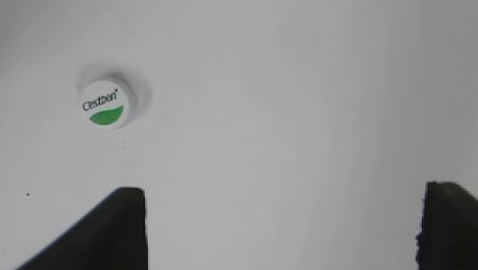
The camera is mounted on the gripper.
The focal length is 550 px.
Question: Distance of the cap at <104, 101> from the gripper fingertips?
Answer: 22.9 cm away.

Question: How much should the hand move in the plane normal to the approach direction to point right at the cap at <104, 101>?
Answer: It's 10.1 cm to the left and 5.4 cm down.

